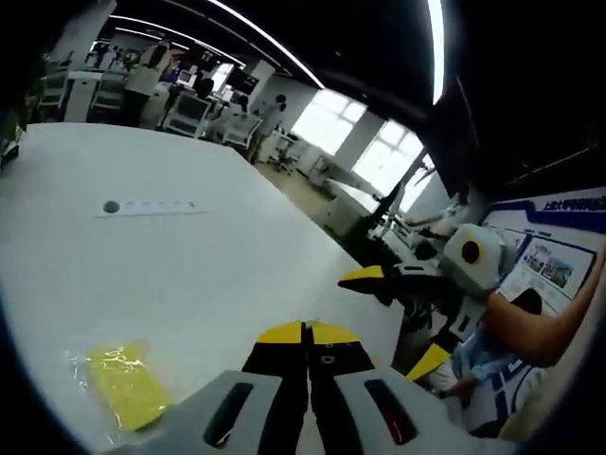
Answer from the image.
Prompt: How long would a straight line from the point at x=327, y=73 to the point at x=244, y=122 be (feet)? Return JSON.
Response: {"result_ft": 9.9}

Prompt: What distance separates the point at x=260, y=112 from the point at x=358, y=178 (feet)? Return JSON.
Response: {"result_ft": 9.1}

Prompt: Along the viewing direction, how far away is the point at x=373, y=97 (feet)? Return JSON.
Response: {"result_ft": 12.3}

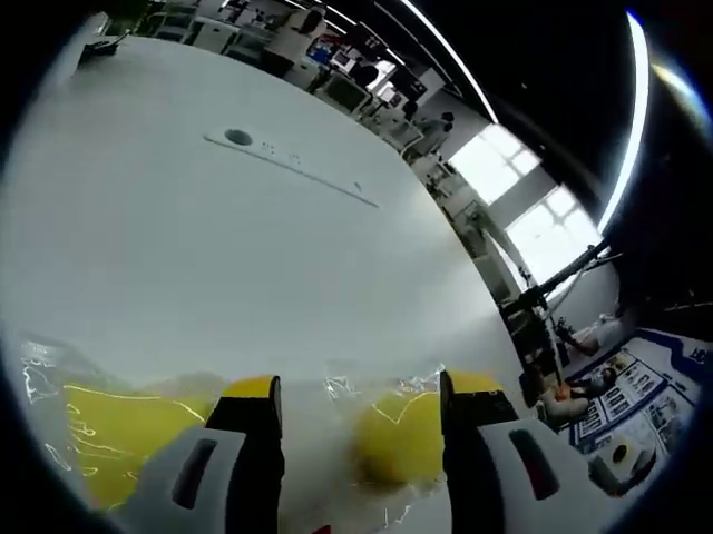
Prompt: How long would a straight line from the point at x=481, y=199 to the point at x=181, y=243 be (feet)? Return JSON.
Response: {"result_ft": 17.2}

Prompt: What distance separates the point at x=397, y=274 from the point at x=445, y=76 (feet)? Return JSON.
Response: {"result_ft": 21.8}

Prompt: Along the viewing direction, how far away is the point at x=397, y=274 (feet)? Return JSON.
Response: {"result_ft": 1.0}

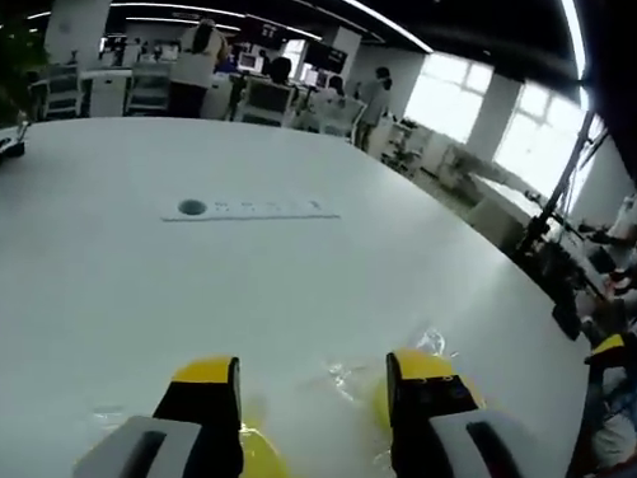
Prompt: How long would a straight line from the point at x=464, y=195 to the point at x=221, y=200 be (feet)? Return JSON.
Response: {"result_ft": 15.4}

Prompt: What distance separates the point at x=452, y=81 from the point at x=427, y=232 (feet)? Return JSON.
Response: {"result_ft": 17.4}

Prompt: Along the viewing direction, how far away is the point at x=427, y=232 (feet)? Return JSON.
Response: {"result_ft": 1.8}

